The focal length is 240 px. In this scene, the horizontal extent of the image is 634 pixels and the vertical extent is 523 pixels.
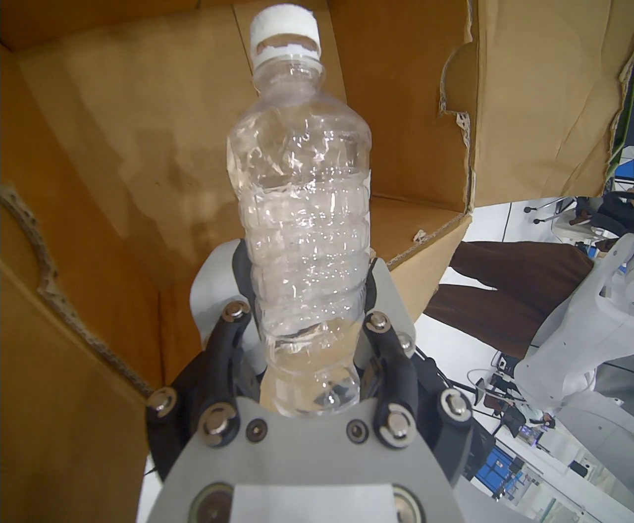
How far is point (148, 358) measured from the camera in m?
0.14

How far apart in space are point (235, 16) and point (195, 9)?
36 mm

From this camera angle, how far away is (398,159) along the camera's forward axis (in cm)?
26.7

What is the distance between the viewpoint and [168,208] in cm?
23.1

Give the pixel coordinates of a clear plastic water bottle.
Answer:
(302, 197)

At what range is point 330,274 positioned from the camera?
10.2 centimetres

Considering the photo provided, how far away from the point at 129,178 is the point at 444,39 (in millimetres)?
291

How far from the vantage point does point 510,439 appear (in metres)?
3.30

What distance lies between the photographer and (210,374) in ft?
0.23

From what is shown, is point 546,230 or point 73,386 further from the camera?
point 546,230

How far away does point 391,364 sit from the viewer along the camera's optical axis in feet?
0.25

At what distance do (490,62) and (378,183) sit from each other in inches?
6.28

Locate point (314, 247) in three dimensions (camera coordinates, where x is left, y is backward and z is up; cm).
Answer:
(-0.3, -9.8, 0.7)

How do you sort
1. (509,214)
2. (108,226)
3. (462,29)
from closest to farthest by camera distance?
1. (462,29)
2. (108,226)
3. (509,214)

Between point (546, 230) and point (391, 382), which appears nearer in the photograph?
point (391, 382)

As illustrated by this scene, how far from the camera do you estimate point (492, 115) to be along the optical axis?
0.623 feet

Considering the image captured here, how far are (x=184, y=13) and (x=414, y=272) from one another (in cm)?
29.9

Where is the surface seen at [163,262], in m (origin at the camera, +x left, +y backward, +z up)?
(0.151, -0.243, 0.002)
